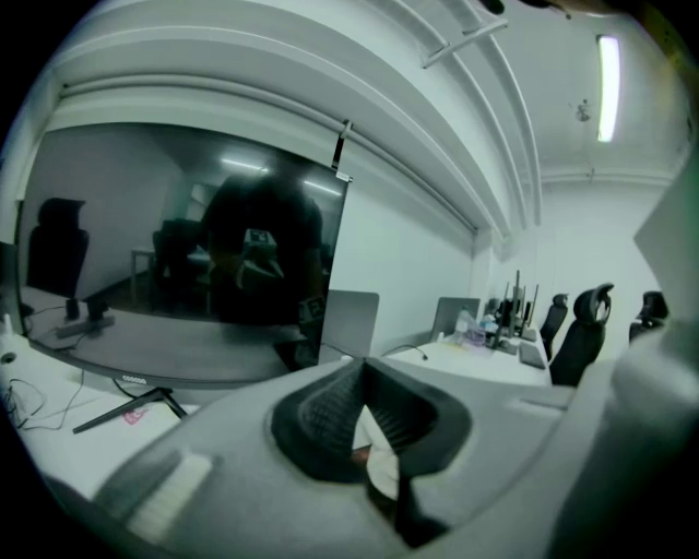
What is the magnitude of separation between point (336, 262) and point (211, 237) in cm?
48.0

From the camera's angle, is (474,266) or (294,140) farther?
(474,266)

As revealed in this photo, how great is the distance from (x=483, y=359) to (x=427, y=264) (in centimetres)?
57.1

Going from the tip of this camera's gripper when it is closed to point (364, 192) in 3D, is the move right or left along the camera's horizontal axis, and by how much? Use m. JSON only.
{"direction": "right", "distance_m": 0.049}

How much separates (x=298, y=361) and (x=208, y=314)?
5.73 inches

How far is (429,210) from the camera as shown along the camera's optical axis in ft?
2.893

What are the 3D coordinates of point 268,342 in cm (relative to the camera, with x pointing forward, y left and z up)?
(20.2, 11.3, -9.0)

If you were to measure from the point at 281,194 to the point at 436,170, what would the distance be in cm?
87.5

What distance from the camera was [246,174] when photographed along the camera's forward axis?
15.3 centimetres

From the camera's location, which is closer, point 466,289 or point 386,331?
point 386,331

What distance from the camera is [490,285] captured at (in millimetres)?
1208

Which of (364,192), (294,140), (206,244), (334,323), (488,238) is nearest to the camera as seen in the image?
(206,244)

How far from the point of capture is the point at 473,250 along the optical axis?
125.1 centimetres

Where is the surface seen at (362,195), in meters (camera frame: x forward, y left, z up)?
(0.639, -0.047, 0.337)

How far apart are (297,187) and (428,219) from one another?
0.896 metres

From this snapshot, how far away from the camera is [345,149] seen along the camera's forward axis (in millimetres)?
571

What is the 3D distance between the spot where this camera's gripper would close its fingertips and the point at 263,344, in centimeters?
16.0

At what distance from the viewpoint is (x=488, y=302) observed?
1.216 m

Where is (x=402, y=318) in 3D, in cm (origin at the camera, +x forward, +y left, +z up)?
(83.2, -27.4, -21.9)

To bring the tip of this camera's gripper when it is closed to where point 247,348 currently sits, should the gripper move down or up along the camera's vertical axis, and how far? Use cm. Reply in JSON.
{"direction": "down", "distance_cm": 4.4}

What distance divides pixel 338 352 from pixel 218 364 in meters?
0.280

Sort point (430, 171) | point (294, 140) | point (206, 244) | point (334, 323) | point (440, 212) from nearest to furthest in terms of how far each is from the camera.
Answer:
1. point (206, 244)
2. point (334, 323)
3. point (294, 140)
4. point (430, 171)
5. point (440, 212)

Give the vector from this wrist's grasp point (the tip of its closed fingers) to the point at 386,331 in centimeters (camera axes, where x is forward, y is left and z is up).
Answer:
(66.8, -16.7, -21.6)

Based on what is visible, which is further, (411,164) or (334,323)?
(411,164)

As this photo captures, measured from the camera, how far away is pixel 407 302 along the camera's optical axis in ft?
2.768

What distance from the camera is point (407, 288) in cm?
83.1

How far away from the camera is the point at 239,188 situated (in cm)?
15.3
